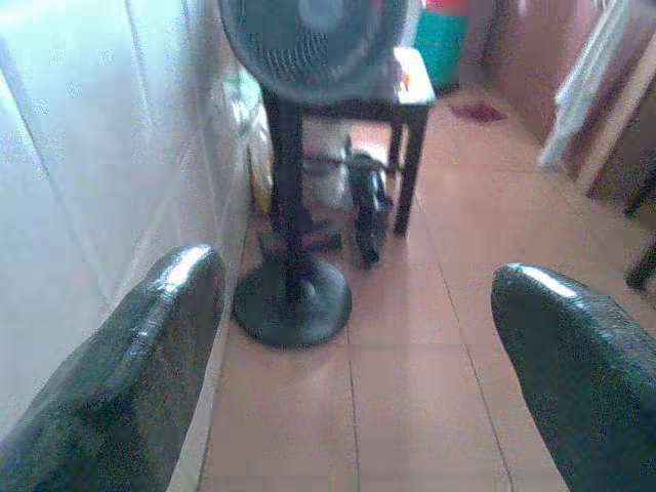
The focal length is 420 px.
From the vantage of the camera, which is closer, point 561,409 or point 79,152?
point 561,409

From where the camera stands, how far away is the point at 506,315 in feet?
0.31

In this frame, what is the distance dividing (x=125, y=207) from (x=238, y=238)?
0.61 metres

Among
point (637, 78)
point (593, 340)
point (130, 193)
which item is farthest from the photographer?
point (637, 78)

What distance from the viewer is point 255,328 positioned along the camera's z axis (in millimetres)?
900

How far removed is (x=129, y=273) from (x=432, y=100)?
77.7cm

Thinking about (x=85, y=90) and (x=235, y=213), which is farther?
(x=235, y=213)

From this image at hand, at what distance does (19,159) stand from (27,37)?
7.5 centimetres

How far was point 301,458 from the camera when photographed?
756 millimetres

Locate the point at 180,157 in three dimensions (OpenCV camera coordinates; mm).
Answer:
(-195, -115, 544)

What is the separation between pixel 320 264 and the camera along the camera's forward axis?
104.3cm

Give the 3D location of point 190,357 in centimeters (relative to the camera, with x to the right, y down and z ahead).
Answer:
(-2.7, 2.1, 8.0)

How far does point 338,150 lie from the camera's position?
114.4 centimetres

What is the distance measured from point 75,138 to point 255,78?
286 mm

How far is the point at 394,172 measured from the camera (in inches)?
41.88

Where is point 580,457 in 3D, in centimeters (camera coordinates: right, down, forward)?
(4.3, 3.6, 7.1)

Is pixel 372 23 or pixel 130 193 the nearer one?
pixel 130 193

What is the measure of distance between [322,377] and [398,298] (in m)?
0.28

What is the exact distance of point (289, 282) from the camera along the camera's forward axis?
0.93 metres

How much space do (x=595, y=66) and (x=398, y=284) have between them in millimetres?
979

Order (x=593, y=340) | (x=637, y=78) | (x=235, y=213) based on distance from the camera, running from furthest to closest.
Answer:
(x=637, y=78)
(x=235, y=213)
(x=593, y=340)

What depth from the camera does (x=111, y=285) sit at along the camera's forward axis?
36.3cm

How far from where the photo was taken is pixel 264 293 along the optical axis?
0.96 metres
